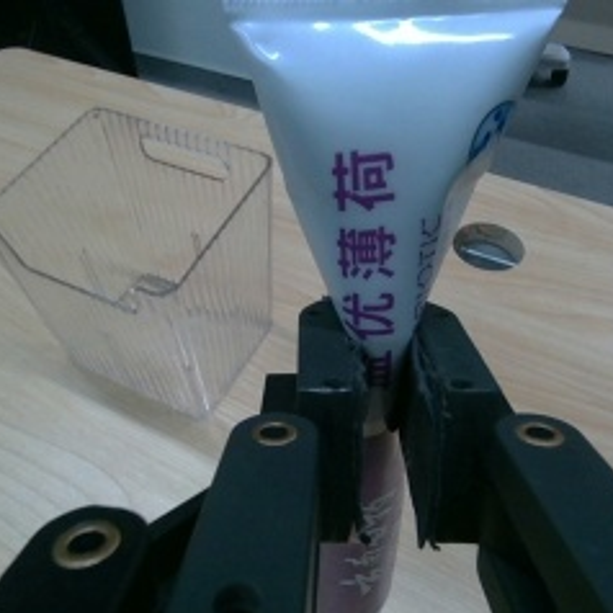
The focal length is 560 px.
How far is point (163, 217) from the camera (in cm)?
32.4
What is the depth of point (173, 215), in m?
0.320
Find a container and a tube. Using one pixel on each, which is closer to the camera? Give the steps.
Container: pixel (140, 258), depth: about 35.3 cm
Tube: pixel (385, 194), depth: about 7.0 cm
Depths: 7.0 < 35.3
Answer: tube
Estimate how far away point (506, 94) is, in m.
0.066
